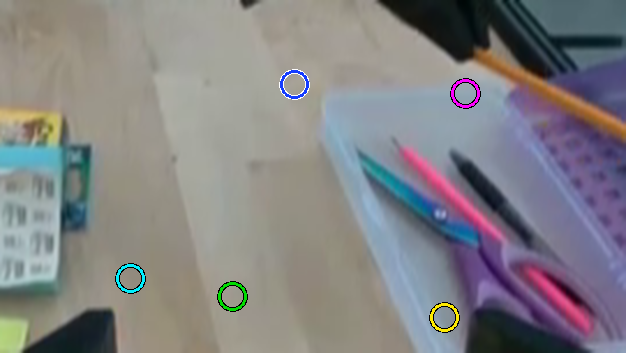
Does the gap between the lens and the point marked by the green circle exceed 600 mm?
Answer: nope
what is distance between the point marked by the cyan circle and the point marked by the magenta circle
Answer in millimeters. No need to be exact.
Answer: about 262 mm
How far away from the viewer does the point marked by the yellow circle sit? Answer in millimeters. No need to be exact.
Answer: about 418 mm
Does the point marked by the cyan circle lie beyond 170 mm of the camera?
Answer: yep
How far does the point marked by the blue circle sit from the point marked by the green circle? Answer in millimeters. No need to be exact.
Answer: about 201 mm
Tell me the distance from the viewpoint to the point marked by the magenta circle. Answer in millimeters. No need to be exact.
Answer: about 523 mm
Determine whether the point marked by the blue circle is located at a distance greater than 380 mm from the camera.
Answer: yep
